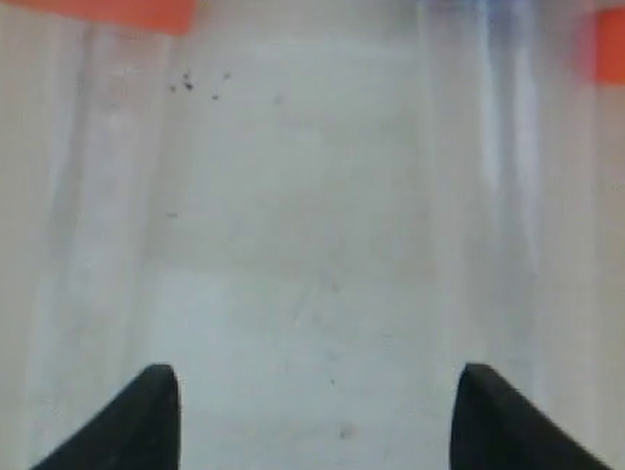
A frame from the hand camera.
Operator: Please report the distance between the lens and the surface at 362,208. Measure in cm.
Robot: 15 cm
Operator: Please report the distance between the lens and the surface at 540,130. Measure in cm.
Robot: 14 cm
Operator: Please report the distance between the lens and the surface at 584,321. Measure in cm.
Robot: 15 cm
Operator: Please report the distance between the lens and the surface at 207,230. Measure in cm.
Robot: 16 cm
